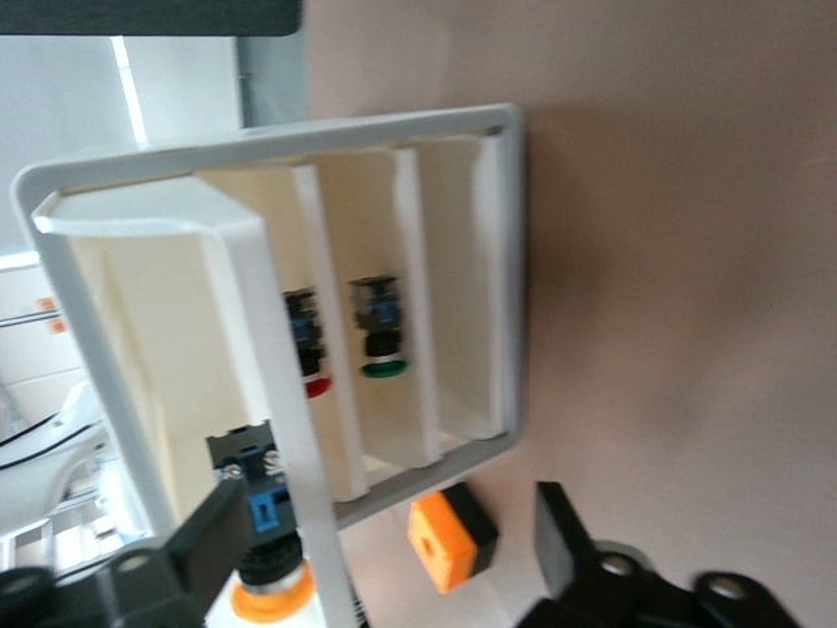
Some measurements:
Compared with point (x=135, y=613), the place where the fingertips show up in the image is higher.
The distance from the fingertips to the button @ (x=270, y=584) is 87 millimetres.
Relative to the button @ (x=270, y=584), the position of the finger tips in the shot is higher.
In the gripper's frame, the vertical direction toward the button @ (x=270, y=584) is down.
